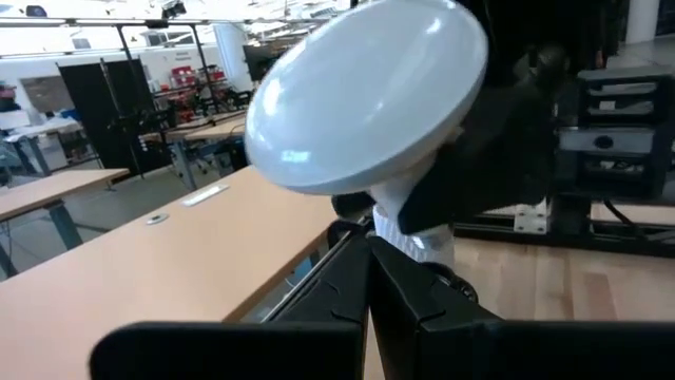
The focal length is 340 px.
(1) From where this photo was taken, how far away is the spot at pixel (456, 45)?
Solution: 121 mm
(2) Is the spot at pixel (487, 145) or the spot at pixel (270, 297) the nearer one?
Solution: the spot at pixel (487, 145)
(3) Can you measure the spot at pixel (487, 145) to the spot at pixel (270, 297)?
Solution: 586 mm
